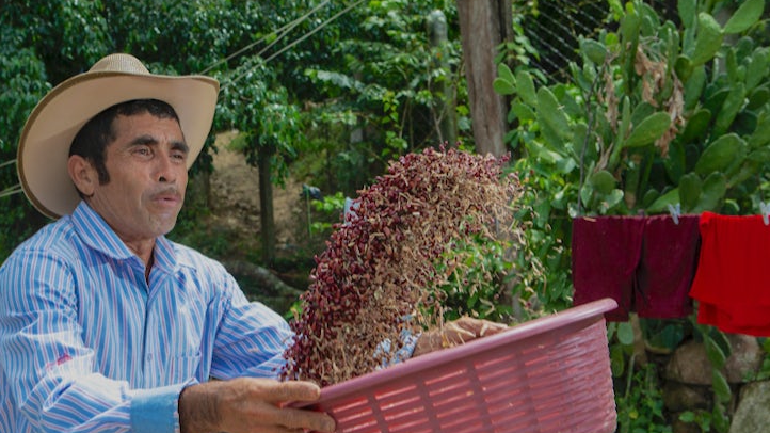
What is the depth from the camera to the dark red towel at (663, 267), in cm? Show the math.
Edges: (670, 216), (656, 318)
Actual size across the view ~ 39.1 cm
Size in the image = sqrt((670 - 656)**2 + (318 - 216)**2) = 103 px
Focal length ~ 1020 px
Depth = focal length * actual size / size in the image = 1020 * 39.1 / 103 = 387.2 cm
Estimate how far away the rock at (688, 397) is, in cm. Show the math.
Edges: (662, 397), (712, 397)
Actual size across the view ~ 23.4 cm
Size in the image = 712 - 662 = 50 px
Depth = focal length * actual size / size in the image = 1020 * 23.4 / 50 = 477.4 cm
